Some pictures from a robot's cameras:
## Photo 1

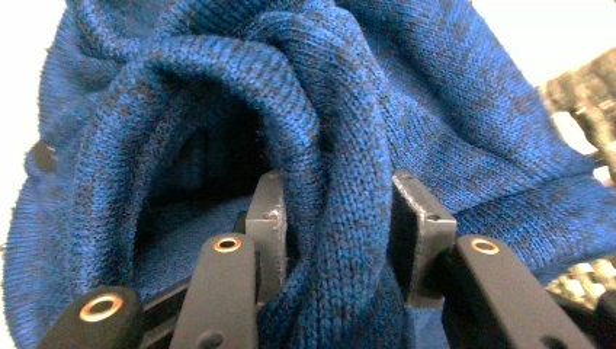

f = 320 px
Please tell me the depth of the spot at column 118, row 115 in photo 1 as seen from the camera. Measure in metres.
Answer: 0.077m
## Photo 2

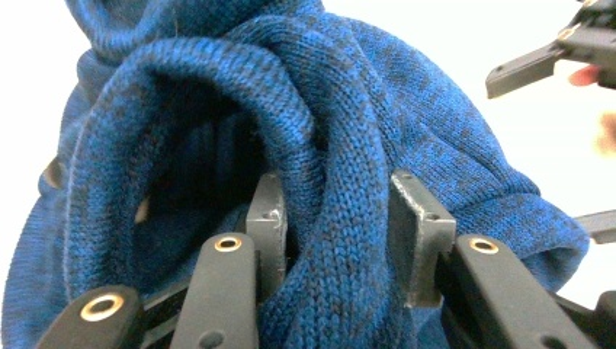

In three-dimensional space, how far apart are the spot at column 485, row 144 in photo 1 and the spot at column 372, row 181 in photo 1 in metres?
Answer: 0.059m
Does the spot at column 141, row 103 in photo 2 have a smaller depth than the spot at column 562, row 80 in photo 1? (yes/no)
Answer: Yes
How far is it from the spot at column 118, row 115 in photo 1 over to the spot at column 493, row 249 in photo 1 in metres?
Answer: 0.094m
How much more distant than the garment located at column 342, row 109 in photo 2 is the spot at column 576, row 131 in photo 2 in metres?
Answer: 0.151m
